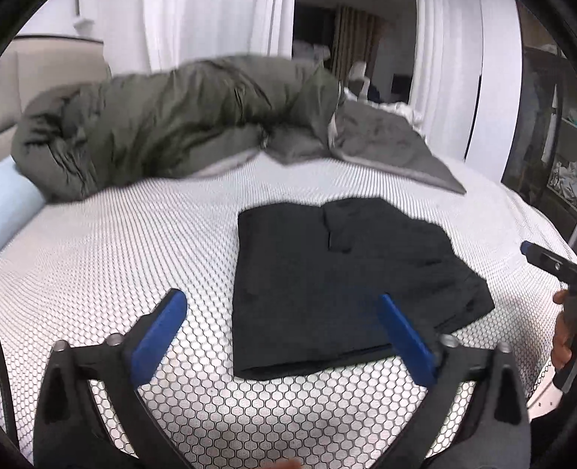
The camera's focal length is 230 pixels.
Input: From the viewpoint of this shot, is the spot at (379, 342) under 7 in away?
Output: No.
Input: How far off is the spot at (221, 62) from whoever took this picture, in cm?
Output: 65.5 cm.
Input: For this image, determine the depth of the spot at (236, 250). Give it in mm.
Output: 350 mm.
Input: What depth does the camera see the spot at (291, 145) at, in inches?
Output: 28.5 in.
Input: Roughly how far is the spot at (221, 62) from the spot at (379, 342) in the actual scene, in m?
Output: 0.933 m.
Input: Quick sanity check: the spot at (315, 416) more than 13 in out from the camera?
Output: No.
